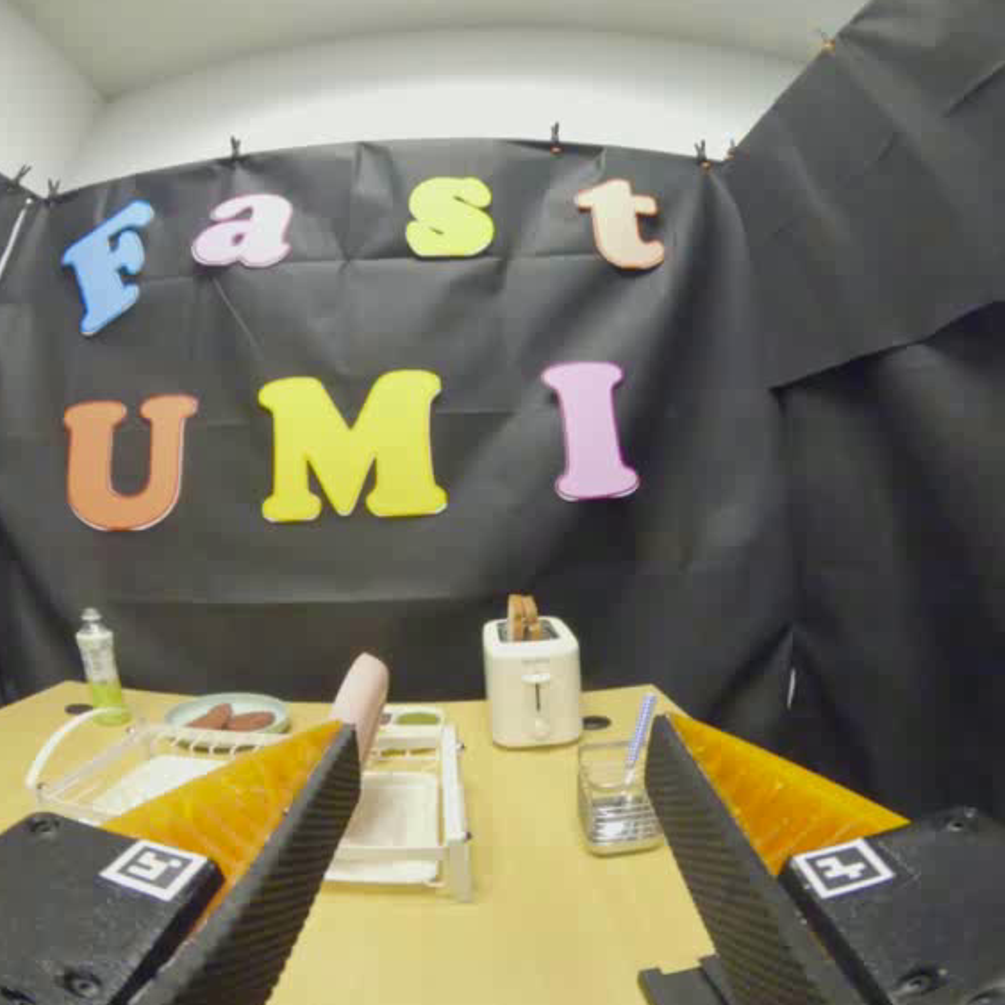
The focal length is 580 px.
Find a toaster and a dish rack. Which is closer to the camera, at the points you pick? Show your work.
Toaster: pixel (534, 684), depth ~ 70.3 cm
Dish rack: pixel (404, 820), depth ~ 48.8 cm
Compare the depths: 48.8 < 70.3
Answer: dish rack
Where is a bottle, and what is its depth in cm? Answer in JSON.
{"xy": [100, 668], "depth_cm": 66.0}
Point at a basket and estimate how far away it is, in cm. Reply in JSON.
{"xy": [616, 802], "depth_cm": 42.8}
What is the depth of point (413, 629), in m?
1.020
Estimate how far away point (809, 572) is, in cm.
103.2
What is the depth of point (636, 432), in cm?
109.0
